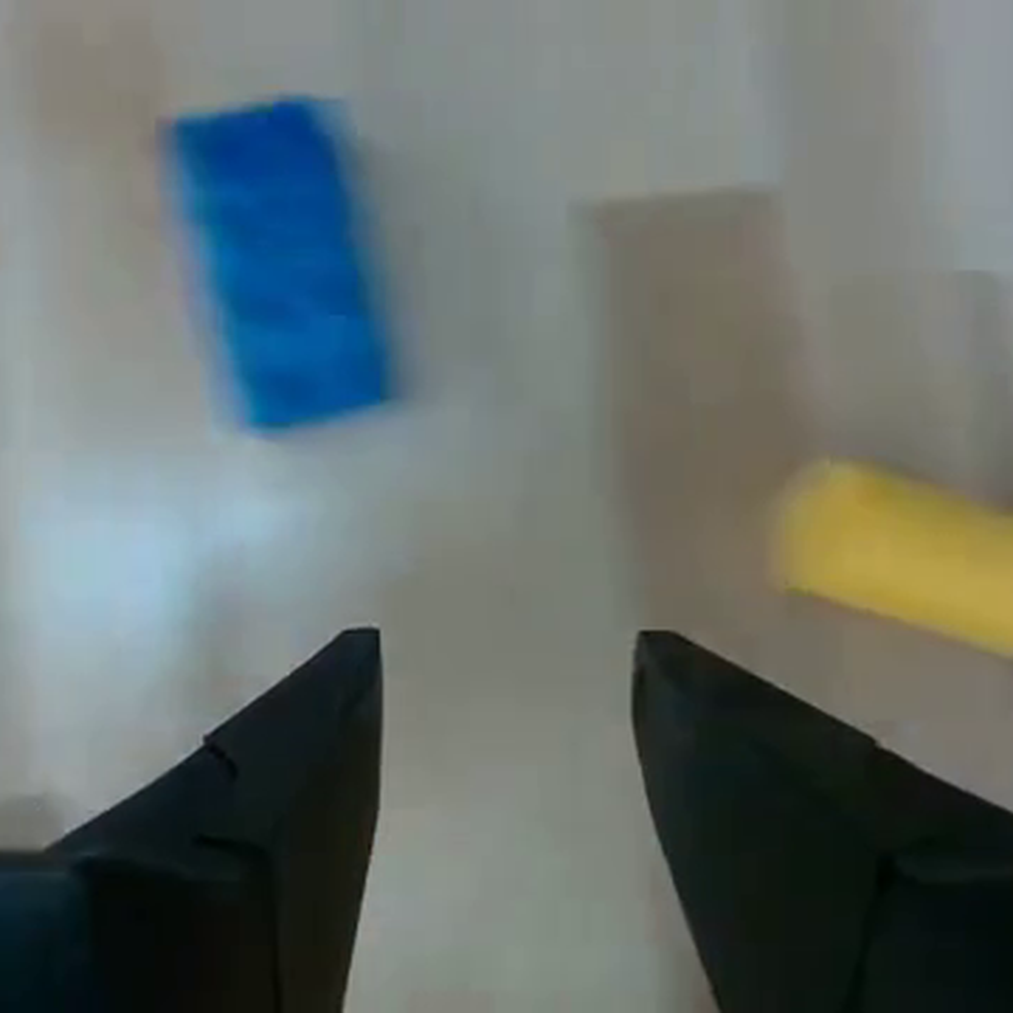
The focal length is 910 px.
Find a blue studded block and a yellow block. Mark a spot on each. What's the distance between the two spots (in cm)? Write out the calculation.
Blue studded block: at (265, 195), depth ≈ 18.2 cm
Yellow block: at (890, 547), depth ≈ 18.1 cm
Gap across the image ≈ 14.3 cm
Depth gap = 18.2 - 18.1 = 0.1 cm
Total distance = √(gap across the image² + depth gap²) = √(14.3² + 0.1²) = 14.3 cm
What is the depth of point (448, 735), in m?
0.21
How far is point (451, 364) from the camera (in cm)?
20.5
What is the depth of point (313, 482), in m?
0.20
